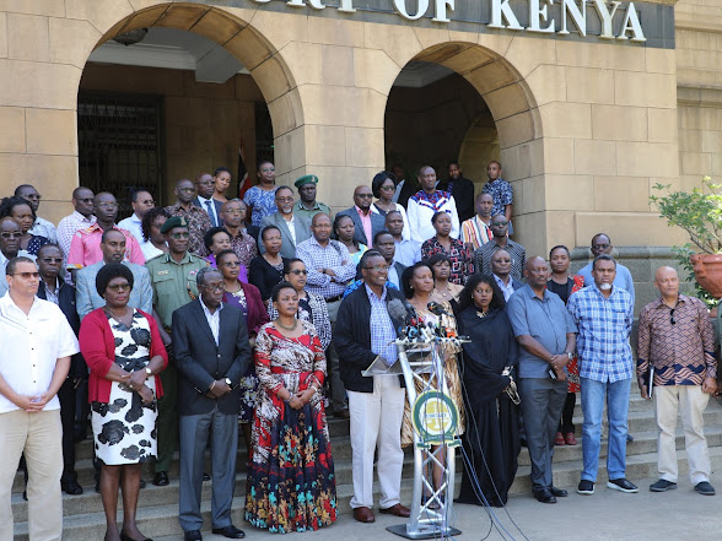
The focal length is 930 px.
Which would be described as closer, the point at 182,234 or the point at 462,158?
the point at 182,234

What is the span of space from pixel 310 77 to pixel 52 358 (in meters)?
6.02

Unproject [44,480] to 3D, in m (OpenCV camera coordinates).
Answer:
(-2.16, 1.43, 6.34)

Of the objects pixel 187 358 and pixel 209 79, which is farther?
pixel 209 79

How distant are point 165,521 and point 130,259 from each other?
2.26 metres

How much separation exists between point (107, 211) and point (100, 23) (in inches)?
132

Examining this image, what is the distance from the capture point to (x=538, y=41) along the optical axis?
41.4 ft

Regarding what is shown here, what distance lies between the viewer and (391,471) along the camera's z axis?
759 cm

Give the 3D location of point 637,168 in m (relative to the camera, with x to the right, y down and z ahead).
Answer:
(3.91, -1.44, 13.03)

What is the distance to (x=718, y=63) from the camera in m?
16.4

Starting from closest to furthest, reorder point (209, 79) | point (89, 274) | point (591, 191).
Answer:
point (89, 274) → point (591, 191) → point (209, 79)

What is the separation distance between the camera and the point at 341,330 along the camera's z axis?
758 centimetres

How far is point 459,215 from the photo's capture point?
12.7 metres

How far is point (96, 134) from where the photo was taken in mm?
14873

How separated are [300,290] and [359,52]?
15.9ft

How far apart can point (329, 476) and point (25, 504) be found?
2.28m

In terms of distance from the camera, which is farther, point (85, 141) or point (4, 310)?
point (85, 141)

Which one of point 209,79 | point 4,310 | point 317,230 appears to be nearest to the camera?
point 4,310

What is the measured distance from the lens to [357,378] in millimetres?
7456

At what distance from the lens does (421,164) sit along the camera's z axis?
1727cm

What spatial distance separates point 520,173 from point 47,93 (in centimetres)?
630

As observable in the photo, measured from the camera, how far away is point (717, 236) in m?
12.0

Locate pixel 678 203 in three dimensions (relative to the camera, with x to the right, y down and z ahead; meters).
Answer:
(3.96, -0.84, 11.51)
